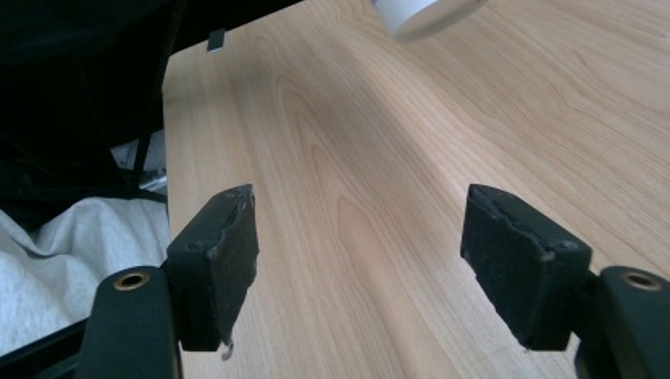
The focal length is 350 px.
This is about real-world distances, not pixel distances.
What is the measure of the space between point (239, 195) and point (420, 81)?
24.9 centimetres

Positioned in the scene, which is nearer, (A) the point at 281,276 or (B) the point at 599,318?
(B) the point at 599,318

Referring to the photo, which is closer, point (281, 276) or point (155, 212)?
point (281, 276)

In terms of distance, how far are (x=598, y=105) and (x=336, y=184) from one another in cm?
19.2

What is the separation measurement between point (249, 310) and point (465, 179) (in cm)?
16.0

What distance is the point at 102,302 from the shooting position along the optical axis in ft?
0.20

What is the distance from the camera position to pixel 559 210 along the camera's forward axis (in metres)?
0.20

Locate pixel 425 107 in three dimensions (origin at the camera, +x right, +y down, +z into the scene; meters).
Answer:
(0.072, -0.066, 0.282)

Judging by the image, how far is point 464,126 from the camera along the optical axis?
0.26 metres

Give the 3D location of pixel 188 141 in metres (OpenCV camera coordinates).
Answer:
(-0.135, -0.045, 0.321)

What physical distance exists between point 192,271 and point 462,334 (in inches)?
6.02

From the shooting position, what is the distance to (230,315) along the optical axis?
7.8 centimetres

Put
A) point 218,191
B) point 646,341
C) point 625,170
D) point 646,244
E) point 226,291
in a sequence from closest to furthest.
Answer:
point 646,341
point 226,291
point 646,244
point 625,170
point 218,191

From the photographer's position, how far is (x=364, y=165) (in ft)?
0.85

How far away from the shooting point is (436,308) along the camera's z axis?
186mm

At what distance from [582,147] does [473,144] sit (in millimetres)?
66

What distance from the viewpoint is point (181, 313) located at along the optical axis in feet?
0.23

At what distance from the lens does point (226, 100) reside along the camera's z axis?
0.35 m

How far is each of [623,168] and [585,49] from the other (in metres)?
0.13

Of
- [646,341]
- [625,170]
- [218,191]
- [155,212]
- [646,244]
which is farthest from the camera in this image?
[155,212]

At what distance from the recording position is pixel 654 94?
24.1cm

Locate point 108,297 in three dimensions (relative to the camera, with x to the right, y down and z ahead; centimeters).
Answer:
(-4.1, 1.9, 6.2)

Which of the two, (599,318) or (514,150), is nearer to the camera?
(599,318)
